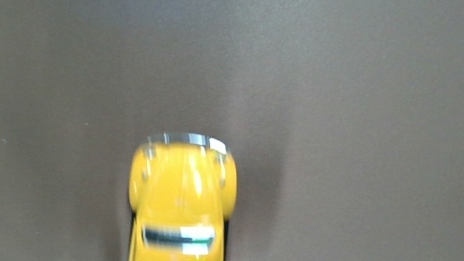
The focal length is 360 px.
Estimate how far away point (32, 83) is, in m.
0.164
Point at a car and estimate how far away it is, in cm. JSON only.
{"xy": [183, 173], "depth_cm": 13.4}
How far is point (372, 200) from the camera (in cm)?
17.2
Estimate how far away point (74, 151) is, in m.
0.167
